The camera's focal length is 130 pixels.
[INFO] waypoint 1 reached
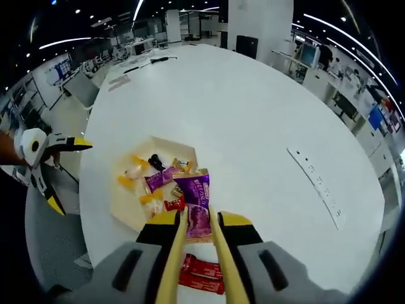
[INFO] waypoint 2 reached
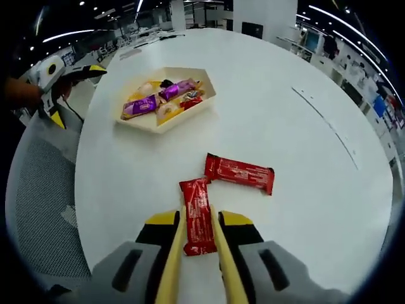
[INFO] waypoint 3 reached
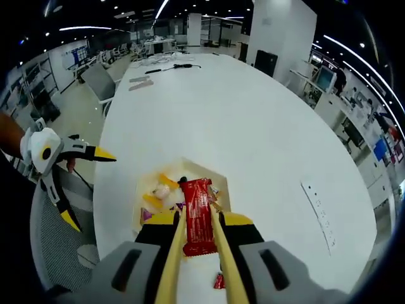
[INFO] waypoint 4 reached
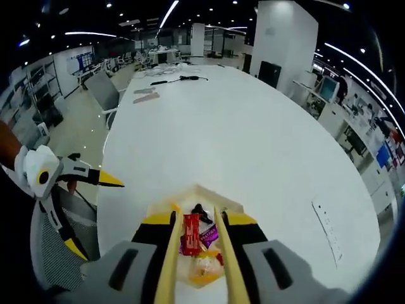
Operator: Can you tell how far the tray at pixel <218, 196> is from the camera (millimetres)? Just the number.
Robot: 270
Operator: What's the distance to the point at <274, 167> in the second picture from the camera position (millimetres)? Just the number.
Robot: 170
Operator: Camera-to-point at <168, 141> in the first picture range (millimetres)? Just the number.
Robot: 291
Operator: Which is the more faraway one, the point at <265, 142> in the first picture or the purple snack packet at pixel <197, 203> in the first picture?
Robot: point at <265, 142> in the first picture
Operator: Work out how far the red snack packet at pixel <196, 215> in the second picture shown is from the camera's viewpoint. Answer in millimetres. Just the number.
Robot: 128
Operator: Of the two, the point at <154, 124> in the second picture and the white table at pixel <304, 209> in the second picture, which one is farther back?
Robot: point at <154, 124> in the second picture
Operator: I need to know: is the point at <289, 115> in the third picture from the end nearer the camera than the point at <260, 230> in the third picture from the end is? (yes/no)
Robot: no
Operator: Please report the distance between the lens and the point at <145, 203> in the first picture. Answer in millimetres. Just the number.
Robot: 227
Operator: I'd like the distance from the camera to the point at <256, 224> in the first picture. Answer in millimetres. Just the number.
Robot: 213
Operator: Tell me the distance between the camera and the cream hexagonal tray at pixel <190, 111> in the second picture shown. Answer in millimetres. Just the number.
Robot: 196
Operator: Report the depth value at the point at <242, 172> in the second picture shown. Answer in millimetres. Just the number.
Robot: 156
